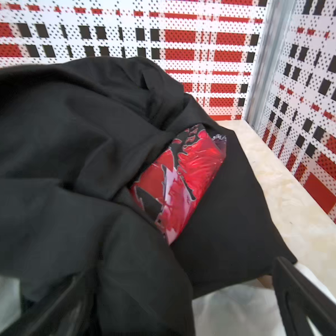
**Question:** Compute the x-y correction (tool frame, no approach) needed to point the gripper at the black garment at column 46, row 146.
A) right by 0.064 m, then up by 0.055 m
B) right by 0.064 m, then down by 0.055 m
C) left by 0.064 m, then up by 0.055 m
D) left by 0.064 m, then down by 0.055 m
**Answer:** C

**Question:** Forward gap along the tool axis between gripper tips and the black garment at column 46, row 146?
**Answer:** 0.021 m

